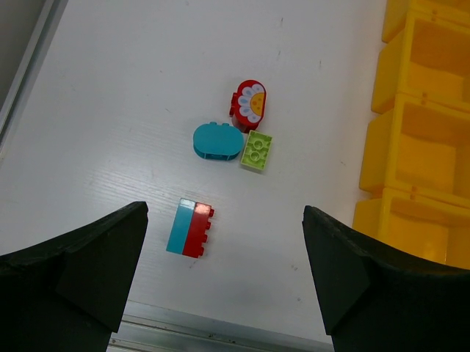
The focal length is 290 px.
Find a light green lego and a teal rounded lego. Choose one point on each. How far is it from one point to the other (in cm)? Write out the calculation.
Light green lego: pixel (257, 148), depth ≈ 37.3 cm
Teal rounded lego: pixel (219, 142), depth ≈ 35.8 cm
Gap across the image ≈ 4.9 cm
Depth gap = 37.3 − 35.8 = 1.5 cm
Total distance = √(gap across the image² + depth gap²) = √(4.9² + 1.5²) = 5.1 cm
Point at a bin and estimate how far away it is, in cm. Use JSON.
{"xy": [428, 229], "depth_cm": 40.5}
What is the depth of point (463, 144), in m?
0.414
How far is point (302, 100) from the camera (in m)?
0.415
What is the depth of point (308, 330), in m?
0.366
